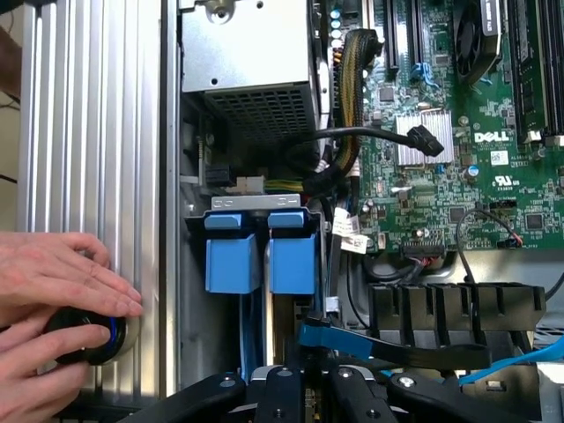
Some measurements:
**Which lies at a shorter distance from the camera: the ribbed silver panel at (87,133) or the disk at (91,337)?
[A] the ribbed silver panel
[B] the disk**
[B]

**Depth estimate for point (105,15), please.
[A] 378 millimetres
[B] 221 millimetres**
[A]

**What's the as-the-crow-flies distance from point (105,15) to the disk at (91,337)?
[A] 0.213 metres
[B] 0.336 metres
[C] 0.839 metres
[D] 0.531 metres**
[B]

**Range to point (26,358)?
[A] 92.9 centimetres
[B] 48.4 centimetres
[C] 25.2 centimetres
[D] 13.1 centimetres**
[C]

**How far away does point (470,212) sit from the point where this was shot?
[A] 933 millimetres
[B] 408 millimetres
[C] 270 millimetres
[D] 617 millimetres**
[C]

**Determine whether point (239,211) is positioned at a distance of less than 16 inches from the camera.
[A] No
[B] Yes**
[B]

